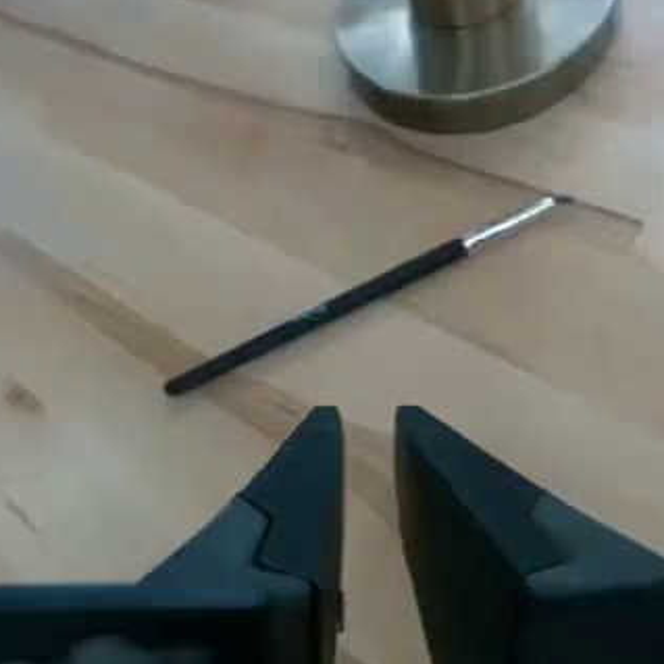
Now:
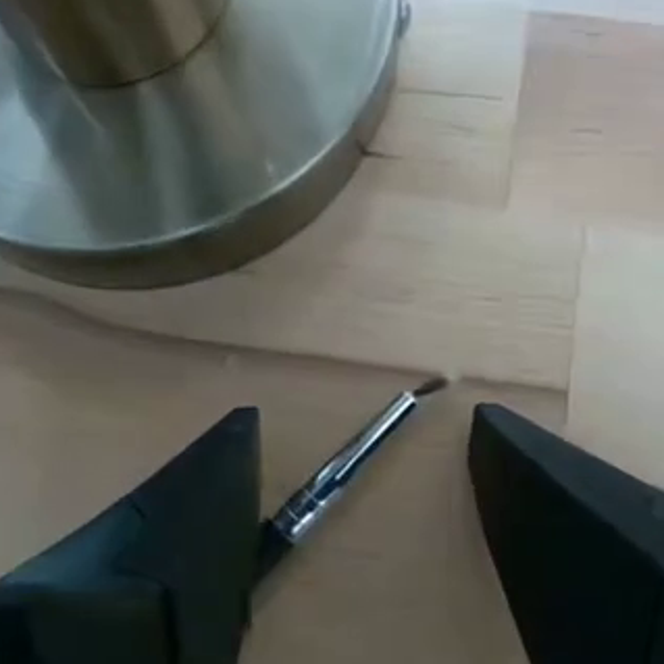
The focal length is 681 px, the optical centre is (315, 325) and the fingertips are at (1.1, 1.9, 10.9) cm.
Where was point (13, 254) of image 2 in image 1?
[375, 102]
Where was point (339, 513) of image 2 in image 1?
[497, 245]
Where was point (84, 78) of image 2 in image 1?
[436, 21]
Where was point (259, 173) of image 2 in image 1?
[505, 77]
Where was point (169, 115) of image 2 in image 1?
[471, 46]
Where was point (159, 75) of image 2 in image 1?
[472, 27]
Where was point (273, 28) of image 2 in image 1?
[537, 12]
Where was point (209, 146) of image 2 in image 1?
[486, 62]
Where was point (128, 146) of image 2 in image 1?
[448, 56]
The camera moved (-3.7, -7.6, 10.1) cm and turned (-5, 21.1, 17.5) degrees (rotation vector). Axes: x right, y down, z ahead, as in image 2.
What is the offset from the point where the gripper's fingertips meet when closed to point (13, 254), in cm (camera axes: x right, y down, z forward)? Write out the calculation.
In image 1: (375, 102)
Lens distortion: small
Without the rotation = (375, 102) rotated by (5, -21.1, -17.5) degrees = (32, 51)
Parallax in y = 51 - 254 = -203 px
Pixels from centre = 51 - 325 = -274 px
Depth = (focal length * move down - pixels from centre * move ahead) / parallax = (681 * (-7.6) - (-274) * 10.1) / (-203) = (-5175.6 - (-2767.4)) / (-203) = -2408.2 / (-203) = 11.9 cm
Right of the camera = (x - centre x) * depth / focal length = (13 - 315) * 11.9 / 681 = -5.3 cm
Down from the camera = (y - centre y) * depth / focal length = (254 - 325) * 11.9 / 681 = -1.2 cm
From the fingertips = (right, down, depth) - fingertips = (-5.3, -1.2, 11.9) - (1.1, 1.9, 10.9) = (-6.4, -3.1, 1.0) cm
Between the fingers? no
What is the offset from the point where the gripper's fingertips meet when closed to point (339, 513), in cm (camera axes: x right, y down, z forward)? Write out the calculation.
In image 1: (497, 245)
Lens distortion: small
Without the rotation = (497, 245) rotated by (5, -21.1, -17.5) degrees = (205, 174)
Parallax in y = 174 - 513 = -339 px
Pixels from centre = 174 - 325 = -151 px
Depth = (focal length * move down - pixels from centre * move ahead) / parallax = (681 * (-7.6) - (-151) * 10.1) / (-339) = (-5175.6 - (-1525.1)) / (-339) = -3650.5 / (-339) = 10.8 cm
Right of the camera = (x - centre x) * depth / focal length = (339 - 315) * 10.8 / 681 = 0.4 cm
Down from the camera = (y - centre y) * depth / focal length = (513 - 325) * 10.8 / 681 = 3.0 cm
From the fingertips = (right, down, depth) - fingertips = (0.4, 3.0, 10.8) - (1.1, 1.9, 10.9) = (-0.7, 1.1, -0.1) cm
Between the fingers? maybe
